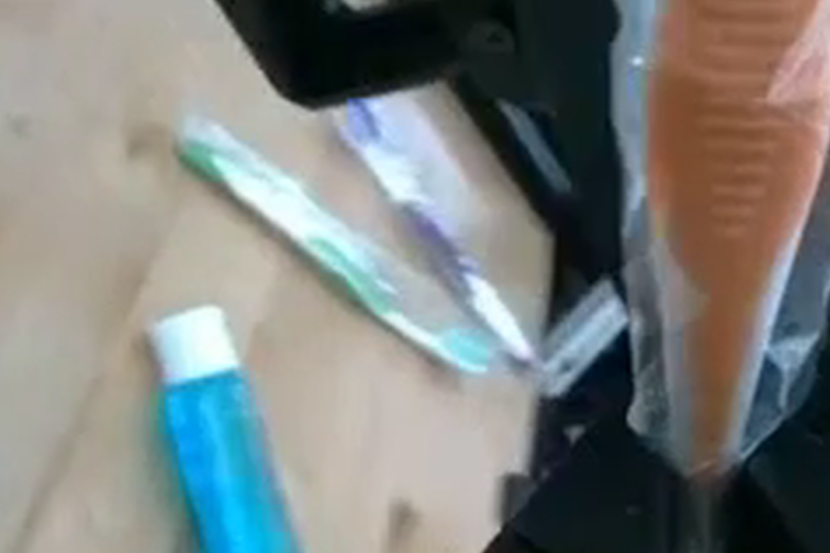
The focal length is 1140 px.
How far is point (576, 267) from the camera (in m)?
0.69
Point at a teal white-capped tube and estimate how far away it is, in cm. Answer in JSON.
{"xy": [208, 414], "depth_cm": 34.0}
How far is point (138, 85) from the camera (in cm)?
38.2
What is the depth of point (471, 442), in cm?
51.0
